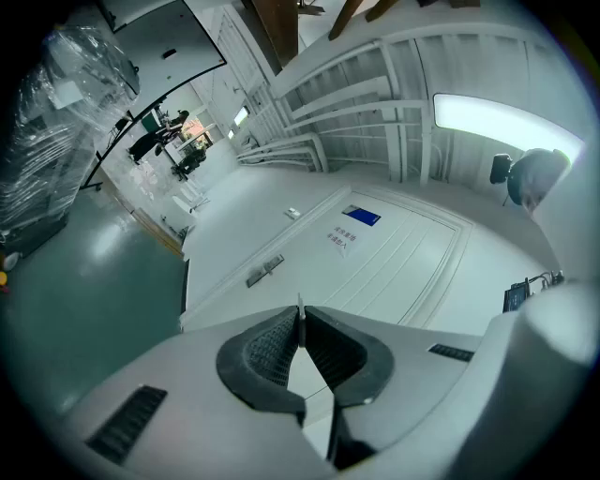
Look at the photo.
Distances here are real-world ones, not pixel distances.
The straight-line distance between the spot at (357, 159) and the spot at (214, 203) is 10.6 ft.
The spot at (194, 168) sits 14.2 ft from the camera.
From the spot at (348, 169) to the spot at (399, 183) it is 2.3 ft.
